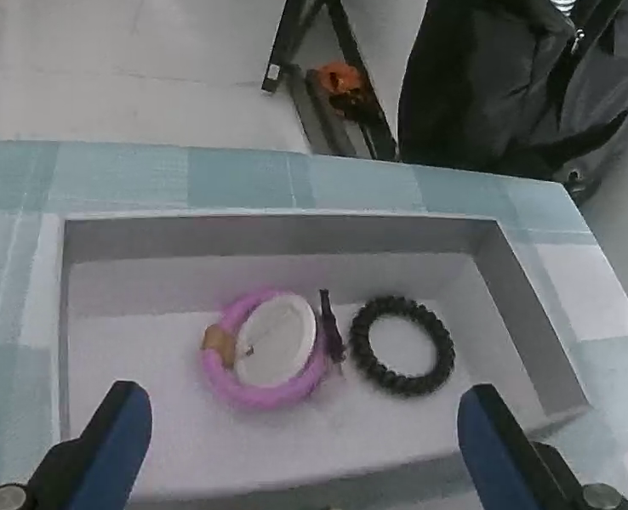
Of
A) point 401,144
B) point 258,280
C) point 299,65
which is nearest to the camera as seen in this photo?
point 258,280

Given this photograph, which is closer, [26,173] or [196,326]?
[196,326]

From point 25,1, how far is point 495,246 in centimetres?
138.7

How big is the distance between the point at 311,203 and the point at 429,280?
82 mm

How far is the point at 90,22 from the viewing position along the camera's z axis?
43.56 inches

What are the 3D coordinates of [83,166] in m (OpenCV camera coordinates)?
(-0.123, -0.048, 0.260)

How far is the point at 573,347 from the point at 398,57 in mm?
894

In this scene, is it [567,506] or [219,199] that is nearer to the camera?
[567,506]

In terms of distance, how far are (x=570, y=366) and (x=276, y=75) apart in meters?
0.936

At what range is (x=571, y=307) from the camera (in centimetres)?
29.5

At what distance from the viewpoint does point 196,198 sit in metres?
0.270

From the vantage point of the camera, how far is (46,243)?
224 mm

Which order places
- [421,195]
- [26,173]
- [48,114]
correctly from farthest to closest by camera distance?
[48,114] > [421,195] > [26,173]

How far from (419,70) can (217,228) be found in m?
0.435

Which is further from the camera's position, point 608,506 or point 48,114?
point 48,114

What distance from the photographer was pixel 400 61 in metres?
1.026

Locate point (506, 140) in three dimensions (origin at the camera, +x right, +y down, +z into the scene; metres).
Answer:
(0.175, -0.104, 0.445)

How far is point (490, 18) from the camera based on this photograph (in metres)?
0.395

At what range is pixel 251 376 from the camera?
200 mm

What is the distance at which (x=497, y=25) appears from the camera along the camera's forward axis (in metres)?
0.393

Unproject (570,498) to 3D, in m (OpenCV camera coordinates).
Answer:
(0.041, 0.039, 0.070)

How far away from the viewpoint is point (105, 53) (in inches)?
40.64

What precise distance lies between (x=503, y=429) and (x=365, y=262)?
14.5cm
